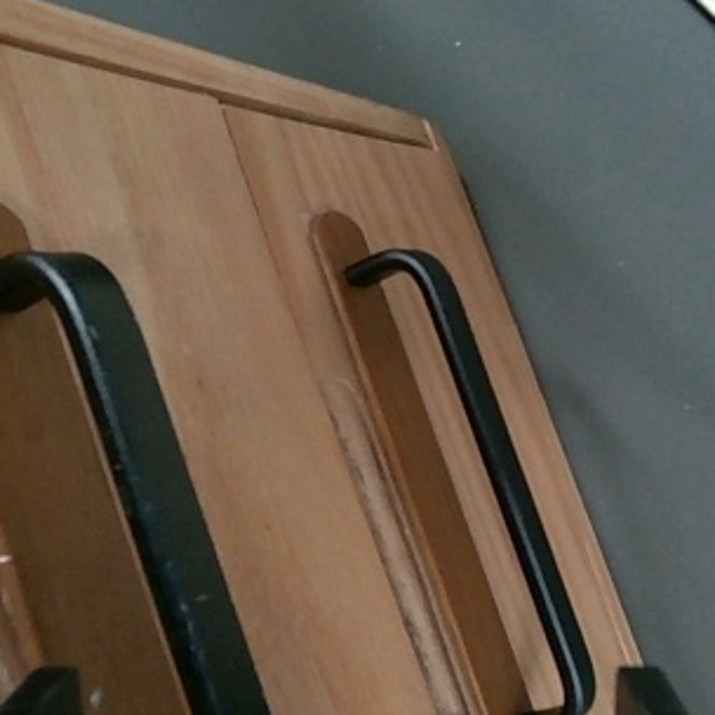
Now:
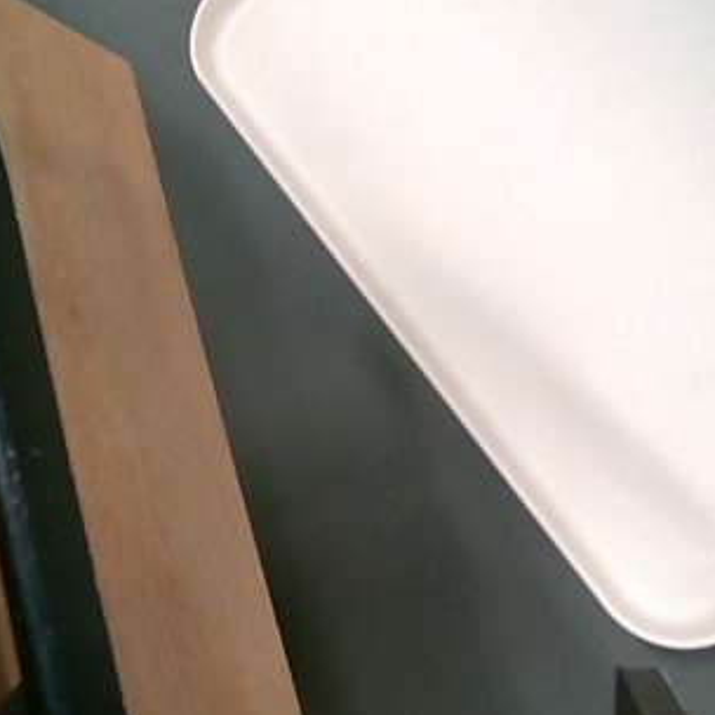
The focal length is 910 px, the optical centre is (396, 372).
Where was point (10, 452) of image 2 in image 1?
moved
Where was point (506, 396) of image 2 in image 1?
out of view
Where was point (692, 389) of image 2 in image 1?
out of view
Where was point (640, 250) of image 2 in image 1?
out of view
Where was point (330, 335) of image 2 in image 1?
out of view
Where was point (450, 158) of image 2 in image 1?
out of view
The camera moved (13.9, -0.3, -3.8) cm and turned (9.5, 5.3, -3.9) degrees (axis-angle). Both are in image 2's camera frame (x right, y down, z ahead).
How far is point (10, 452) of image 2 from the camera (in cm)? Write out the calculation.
Match in image 1: it moved, so can't triangulate
Depth by eye ≈ 13.1 cm
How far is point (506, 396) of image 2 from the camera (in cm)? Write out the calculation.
Match in image 1: out of view, so can't triangulate
Depth by eye ≈ 39.0 cm
